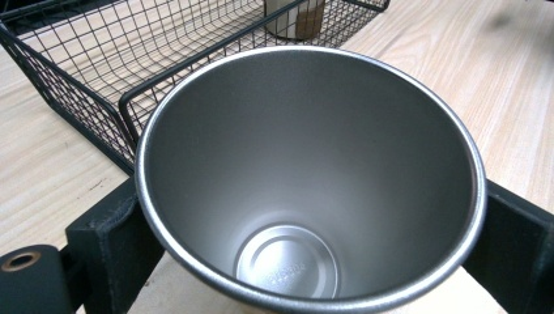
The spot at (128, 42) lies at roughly 29.0 cm from the camera.
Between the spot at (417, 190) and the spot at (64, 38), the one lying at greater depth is the spot at (64, 38).
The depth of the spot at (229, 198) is 11.0 cm.
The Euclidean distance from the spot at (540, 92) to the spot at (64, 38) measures 50.4 cm.
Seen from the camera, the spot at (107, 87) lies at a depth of 26.5 cm.
